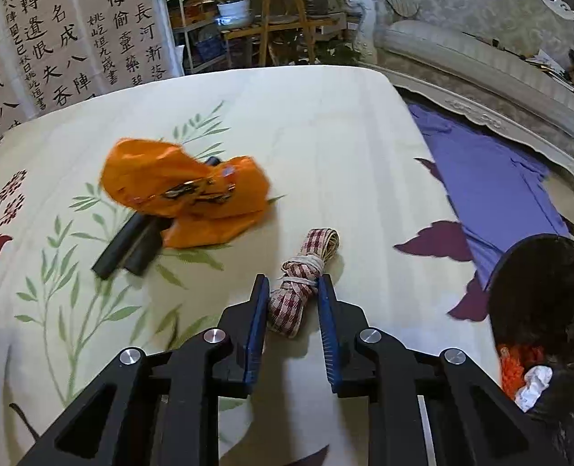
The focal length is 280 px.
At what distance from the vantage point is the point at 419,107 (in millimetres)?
1343

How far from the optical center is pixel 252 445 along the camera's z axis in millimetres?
89

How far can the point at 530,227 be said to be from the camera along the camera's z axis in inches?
32.48

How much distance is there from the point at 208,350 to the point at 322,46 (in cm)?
175.7

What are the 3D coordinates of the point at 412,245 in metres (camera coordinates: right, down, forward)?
(0.066, 0.007, 0.138)

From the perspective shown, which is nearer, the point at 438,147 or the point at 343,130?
the point at 343,130

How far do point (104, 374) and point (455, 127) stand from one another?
161.0cm

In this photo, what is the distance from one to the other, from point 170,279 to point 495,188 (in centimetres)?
128.9

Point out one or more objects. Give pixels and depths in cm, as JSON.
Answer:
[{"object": "tablecloth", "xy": [338, 140], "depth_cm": 19.6}]

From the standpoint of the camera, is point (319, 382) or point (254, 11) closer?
point (319, 382)

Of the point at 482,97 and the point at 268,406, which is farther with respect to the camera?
the point at 482,97

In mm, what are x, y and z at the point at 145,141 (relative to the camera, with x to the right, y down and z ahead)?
(-62, -39, 105)

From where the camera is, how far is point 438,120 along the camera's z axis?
125.7cm

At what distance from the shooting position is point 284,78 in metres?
0.274

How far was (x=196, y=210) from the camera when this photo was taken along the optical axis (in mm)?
136

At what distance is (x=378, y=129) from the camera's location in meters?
0.202

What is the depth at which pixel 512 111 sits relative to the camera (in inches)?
38.44

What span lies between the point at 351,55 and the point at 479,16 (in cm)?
103.4
